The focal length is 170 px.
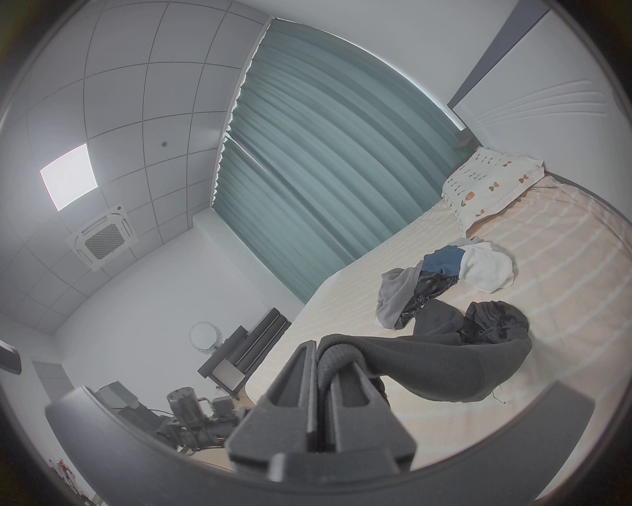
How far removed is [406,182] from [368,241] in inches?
29.99

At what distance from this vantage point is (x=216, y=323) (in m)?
2.606

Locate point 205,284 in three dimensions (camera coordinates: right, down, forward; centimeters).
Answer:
(-203.6, 57.7, 280.2)

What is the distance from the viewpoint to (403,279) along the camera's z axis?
1.790 ft

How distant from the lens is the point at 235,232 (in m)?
3.204

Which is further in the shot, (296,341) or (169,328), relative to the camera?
(169,328)

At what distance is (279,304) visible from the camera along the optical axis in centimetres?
306.4

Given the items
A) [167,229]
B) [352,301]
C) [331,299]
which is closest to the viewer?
[352,301]

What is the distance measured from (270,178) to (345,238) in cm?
125.4

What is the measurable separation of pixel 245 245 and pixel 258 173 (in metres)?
1.554

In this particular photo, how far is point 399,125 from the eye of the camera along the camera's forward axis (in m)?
1.132

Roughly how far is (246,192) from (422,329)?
2.730m

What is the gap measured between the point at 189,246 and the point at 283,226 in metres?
2.117

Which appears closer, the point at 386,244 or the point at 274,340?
the point at 386,244

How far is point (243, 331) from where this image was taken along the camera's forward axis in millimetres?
2479

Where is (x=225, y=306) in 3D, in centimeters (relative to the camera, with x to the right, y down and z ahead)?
(-165.0, 95.9, 281.7)

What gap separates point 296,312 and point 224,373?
1668 millimetres

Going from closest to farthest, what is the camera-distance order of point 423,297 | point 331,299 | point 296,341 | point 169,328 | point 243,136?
point 423,297 → point 296,341 → point 331,299 → point 243,136 → point 169,328

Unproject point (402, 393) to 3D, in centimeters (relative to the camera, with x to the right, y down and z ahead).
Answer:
(21.3, 34.3, 31.7)

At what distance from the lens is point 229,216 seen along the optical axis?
3.041 meters

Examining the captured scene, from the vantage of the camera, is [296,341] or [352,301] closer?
[352,301]

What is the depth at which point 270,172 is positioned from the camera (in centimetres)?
202.2

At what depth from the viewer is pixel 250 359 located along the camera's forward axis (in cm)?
234.3
